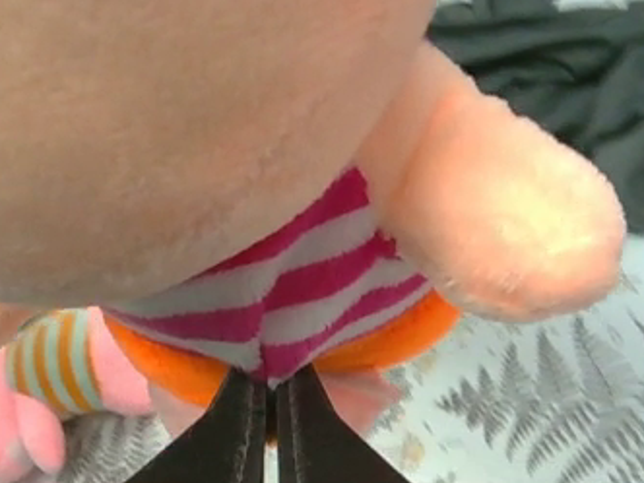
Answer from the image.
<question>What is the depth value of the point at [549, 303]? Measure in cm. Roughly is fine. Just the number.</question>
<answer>9</answer>
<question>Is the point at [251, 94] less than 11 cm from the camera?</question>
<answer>yes</answer>
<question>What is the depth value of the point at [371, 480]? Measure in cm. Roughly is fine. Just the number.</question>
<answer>8</answer>
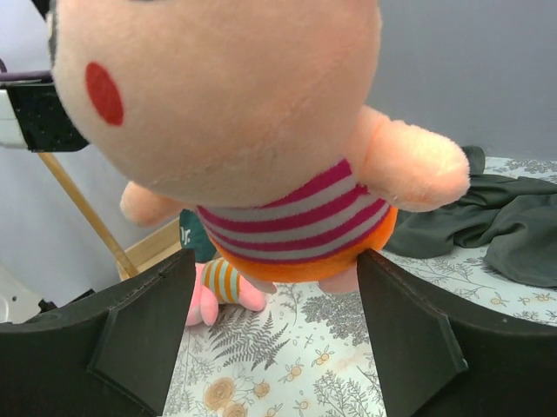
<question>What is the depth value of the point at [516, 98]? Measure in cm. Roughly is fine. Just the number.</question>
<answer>54</answer>
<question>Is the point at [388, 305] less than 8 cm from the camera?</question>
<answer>no</answer>
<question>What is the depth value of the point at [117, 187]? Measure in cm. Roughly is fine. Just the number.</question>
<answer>77</answer>
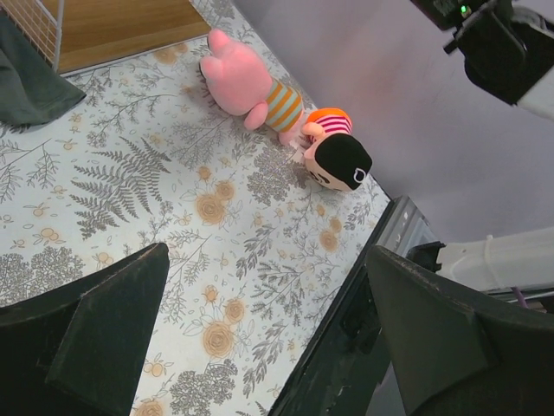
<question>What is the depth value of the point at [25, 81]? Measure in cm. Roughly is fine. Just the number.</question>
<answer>38</answer>
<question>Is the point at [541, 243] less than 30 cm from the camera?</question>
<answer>no</answer>
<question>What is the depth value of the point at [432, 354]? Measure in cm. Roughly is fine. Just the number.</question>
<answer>9</answer>
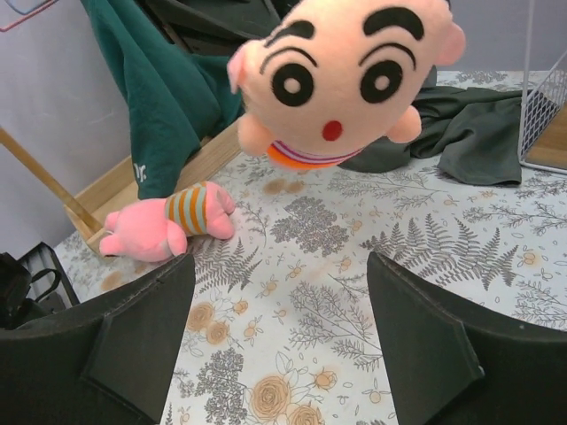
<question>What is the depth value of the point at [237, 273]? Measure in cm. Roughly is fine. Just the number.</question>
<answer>46</answer>
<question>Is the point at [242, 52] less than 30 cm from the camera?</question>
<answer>yes</answer>
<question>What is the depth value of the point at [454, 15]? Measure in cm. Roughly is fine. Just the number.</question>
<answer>57</answer>
